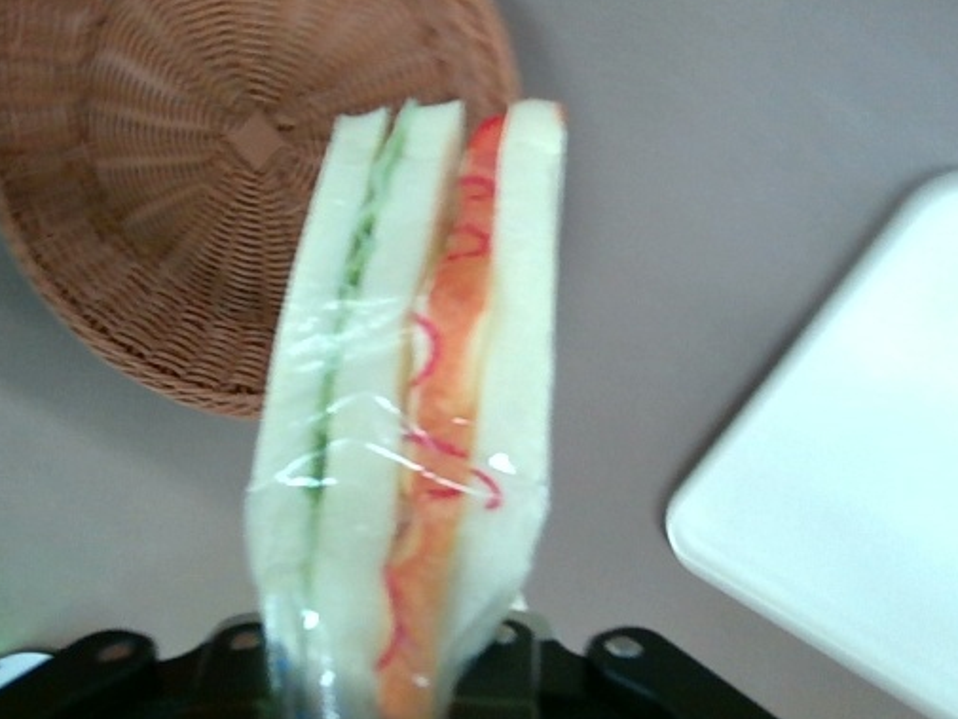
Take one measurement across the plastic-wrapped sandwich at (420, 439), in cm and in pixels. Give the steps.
True size ≈ 4.4 cm
Endpoints: (260, 432), (548, 446)
Size in pixels = √((548 − 260)² + (446 − 432)²) = 288 px
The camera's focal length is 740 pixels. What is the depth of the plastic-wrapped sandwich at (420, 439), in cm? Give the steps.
Depth = focal length × true size / size in pixels = 740 × 4.4 / 288 = 11.3 cm
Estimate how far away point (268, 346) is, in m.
0.428
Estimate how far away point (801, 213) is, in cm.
38.0
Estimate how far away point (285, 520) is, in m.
0.108
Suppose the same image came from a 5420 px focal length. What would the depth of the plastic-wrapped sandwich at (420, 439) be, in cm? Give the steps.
Depth = focal length × true size / size in pixels = 5420 × 4.4 / 288 = 82.8 cm
